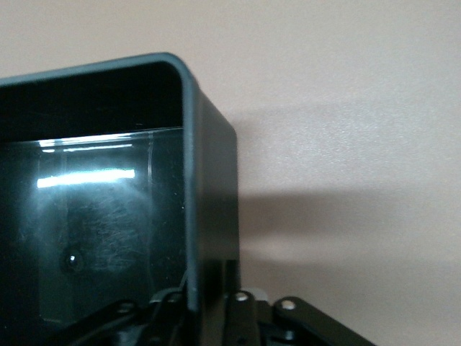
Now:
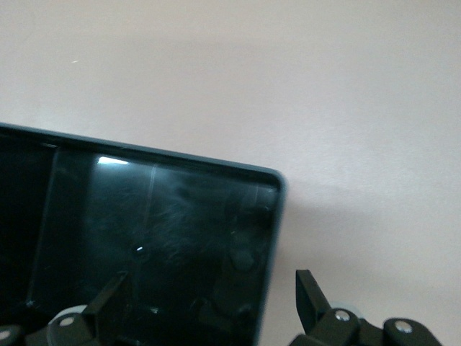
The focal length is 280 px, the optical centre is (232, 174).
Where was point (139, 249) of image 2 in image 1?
[72, 258]
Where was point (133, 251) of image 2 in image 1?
[63, 263]
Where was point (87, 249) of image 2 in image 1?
[7, 274]
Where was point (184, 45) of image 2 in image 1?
out of view
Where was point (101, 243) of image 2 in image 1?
[22, 262]
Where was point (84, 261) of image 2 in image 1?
[6, 290]
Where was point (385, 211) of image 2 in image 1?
[397, 123]
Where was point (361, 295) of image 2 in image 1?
[388, 261]
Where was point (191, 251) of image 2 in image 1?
[134, 248]
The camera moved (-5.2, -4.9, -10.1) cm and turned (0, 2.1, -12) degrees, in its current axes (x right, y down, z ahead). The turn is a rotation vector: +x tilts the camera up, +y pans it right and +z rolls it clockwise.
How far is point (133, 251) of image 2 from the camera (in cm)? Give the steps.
Match in image 1: (63, 263)
Lens distortion: small
With the camera's turn undone = (63, 263) rotated by (0, -2.1, 12) degrees = (33, 226)
Shift in x = 33 - 133 = -100 px
Pixels from centre = 33 - 232 = -199 px
Depth = (focal length · move right - pixels from centre · move ahead) / shift = (280 · (-5.2) - (-199) · (-10.1)) / (-100) = (-1456 - 2009.9) / (-100) = -3465.9 / (-100) = 34.7 cm
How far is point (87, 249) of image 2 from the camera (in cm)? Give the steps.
Match in image 1: (7, 274)
Lens distortion: small
With the camera's turn undone = (7, 274) rotated by (0, -2.1, 12) degrees = (-27, 226)
Shift in x = -27 - 87 = -114 px
Pixels from centre = -27 - 232 = -259 px
Depth = (focal length · move right - pixels from centre · move ahead) / shift = (280 · (-5.2) - (-259) · (-10.1)) / (-114) = (-1456 - 2615.9) / (-114) = -4071.9 / (-114) = 35.7 cm
